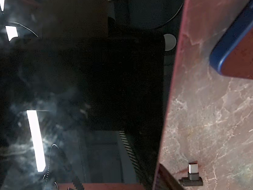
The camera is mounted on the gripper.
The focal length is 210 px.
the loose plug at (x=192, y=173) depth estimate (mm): 229
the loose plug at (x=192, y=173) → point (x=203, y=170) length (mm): 32
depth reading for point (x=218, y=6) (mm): 102
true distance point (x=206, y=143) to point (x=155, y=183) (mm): 122
